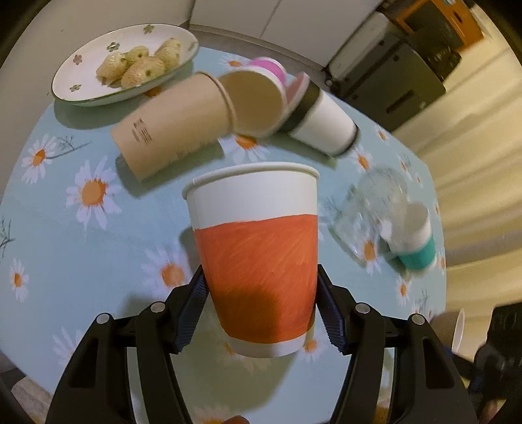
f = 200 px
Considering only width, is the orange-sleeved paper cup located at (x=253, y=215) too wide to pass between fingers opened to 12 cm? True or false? False
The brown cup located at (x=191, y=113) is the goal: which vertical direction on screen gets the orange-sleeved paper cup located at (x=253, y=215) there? Up
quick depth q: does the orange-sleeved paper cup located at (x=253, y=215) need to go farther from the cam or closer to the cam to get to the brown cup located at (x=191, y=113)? Farther
